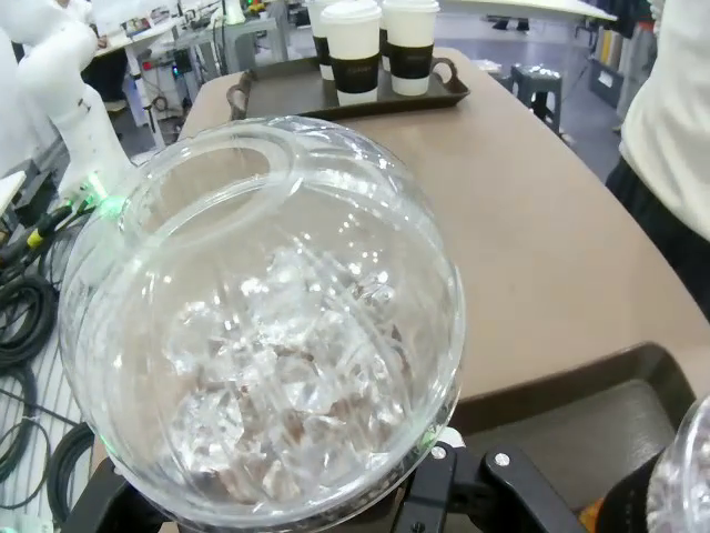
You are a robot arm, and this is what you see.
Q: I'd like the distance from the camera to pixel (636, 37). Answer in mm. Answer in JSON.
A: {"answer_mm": 1806}
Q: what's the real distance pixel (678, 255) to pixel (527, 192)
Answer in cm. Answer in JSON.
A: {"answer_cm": 25.5}
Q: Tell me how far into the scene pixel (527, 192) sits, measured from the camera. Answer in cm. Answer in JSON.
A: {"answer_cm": 44.3}
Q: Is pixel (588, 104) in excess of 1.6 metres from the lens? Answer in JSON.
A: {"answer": true}
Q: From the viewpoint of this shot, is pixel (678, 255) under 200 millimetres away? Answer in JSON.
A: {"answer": false}
